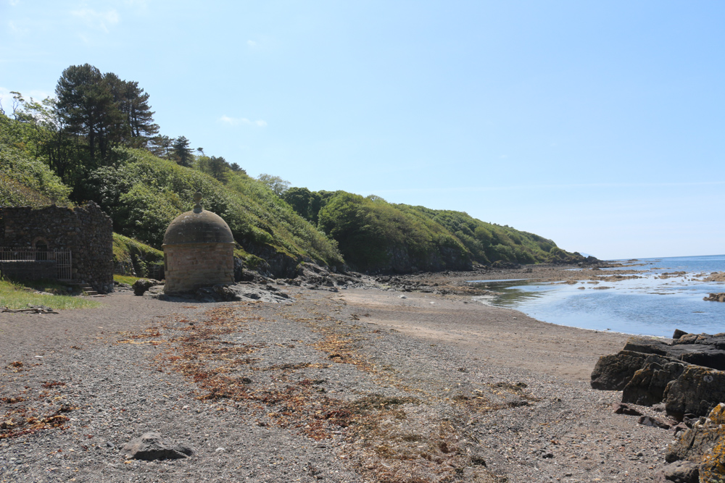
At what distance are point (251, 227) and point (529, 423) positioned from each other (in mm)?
45546

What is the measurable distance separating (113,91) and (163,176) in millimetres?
23501

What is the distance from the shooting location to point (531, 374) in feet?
35.1

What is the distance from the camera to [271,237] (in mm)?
51375

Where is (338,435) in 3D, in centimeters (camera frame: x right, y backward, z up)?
(-35, -612, -278)

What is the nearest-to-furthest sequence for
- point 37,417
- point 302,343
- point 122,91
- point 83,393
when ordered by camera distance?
point 37,417
point 83,393
point 302,343
point 122,91

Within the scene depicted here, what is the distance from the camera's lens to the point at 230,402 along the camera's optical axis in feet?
23.5

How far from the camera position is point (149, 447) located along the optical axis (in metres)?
5.17

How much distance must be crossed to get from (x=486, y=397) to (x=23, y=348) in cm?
978

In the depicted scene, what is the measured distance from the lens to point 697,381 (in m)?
6.95

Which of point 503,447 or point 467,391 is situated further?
point 467,391

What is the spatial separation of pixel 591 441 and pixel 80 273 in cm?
2452

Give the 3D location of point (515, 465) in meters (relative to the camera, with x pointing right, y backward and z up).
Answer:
(2.04, -5.70, -2.98)

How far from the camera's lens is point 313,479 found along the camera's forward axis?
4969 mm

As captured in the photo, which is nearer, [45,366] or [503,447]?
[503,447]

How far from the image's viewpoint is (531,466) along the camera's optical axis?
5680mm

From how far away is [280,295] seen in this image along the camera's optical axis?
2730 cm

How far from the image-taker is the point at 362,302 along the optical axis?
31.9 m

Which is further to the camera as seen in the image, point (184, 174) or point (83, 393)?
point (184, 174)

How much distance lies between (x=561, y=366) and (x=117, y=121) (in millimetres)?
55877

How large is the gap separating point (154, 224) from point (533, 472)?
41.4 metres

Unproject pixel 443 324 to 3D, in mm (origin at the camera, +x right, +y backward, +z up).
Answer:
(4115, -21812, -4244)

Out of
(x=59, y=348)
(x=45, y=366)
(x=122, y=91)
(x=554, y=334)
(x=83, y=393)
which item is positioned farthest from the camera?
(x=122, y=91)
